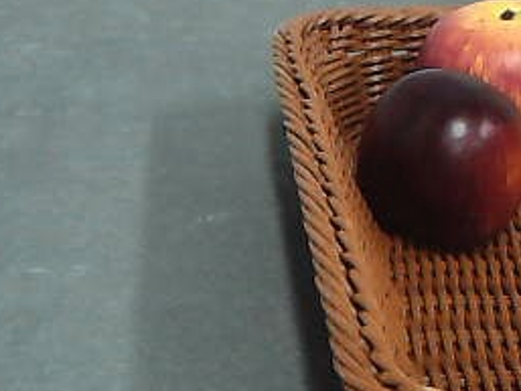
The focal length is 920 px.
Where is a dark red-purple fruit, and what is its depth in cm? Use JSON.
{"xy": [442, 159], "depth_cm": 32.4}
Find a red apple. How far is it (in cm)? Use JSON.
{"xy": [515, 43], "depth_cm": 36.1}
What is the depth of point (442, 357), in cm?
30.2
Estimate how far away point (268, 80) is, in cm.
52.7
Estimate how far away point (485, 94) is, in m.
0.332
